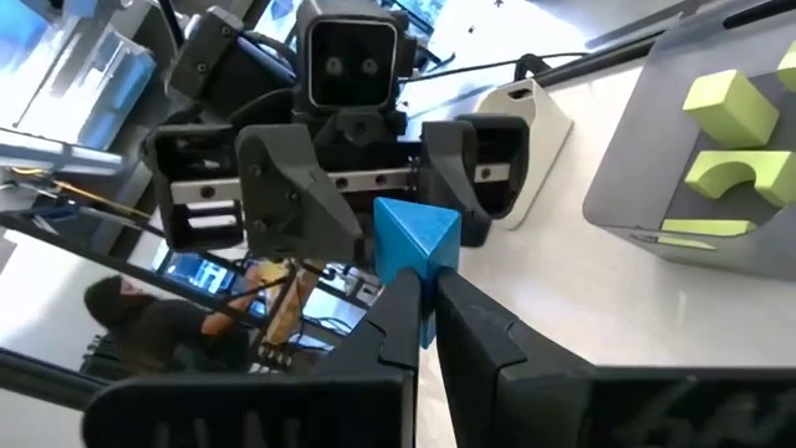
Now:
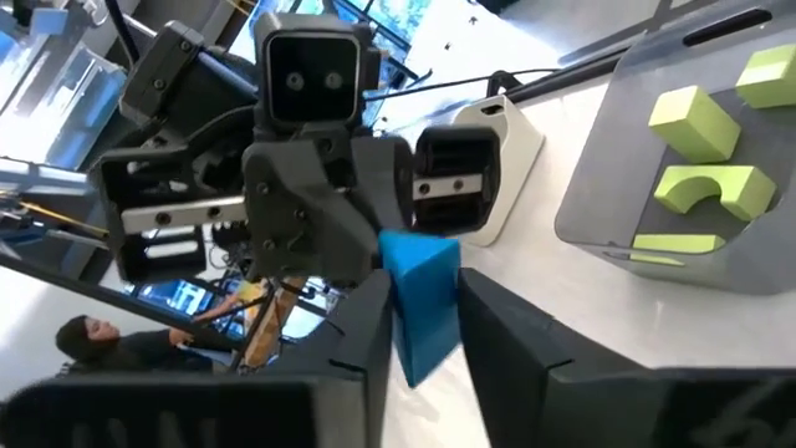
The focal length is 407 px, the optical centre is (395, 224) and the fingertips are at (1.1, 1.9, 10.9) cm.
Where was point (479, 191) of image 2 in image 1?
[506, 179]
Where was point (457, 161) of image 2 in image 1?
[486, 149]
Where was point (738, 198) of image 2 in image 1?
[772, 184]
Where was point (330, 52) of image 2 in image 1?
[368, 38]
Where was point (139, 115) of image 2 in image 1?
[182, 96]
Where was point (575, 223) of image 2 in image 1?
[603, 206]
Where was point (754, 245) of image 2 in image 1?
[785, 230]
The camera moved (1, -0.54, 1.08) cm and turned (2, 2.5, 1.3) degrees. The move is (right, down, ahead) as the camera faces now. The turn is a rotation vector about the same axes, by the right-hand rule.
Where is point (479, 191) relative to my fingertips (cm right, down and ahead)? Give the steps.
Match in image 1: (506, 179)
Lens distortion: small
With the camera's turn undone = (506, 179) rotated by (-2, -2.5, -1.3) degrees = (486, 191)
Disparity in x = 486 − 479 = 7 px, too small to triangulate
Depth ≈ 21.7 cm
Right of the camera = (x − centre x) × depth / focal length = (479 − 395) × 21.7 / 407 = 4.5 cm
Down from the camera = (y − centre y) × depth / focal length = (191 − 224) × 21.7 / 407 = -1.8 cm
Offset = (right, down, depth) − fingertips = (4.5, -1.8, 21.7) − (1.1, 1.9, 10.9) = (3.4, -3.7, 10.8) cm
Between the fingers? no
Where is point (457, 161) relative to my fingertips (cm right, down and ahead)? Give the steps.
Match in image 1: (486, 149)
Lens distortion: small
With the camera's turn undone = (486, 149) rotated by (-2, -2.5, -1.3) degrees = (466, 162)
Disparity in x = 466 − 457 = 9 px, too small to triangulate
Depth ≈ 21.2 cm
Right of the camera = (x − centre x) × depth / focal length = (457 − 395) × 21.2 / 407 = 3.2 cm
Down from the camera = (y − centre y) × depth / focal length = (161 − 224) × 21.2 / 407 = -3.3 cm
Offset = (right, down, depth) − fingertips = (3.2, -3.3, 21.2) − (1.1, 1.9, 10.9) = (2.1, -5.2, 10.3) cm
Between the fingers? no
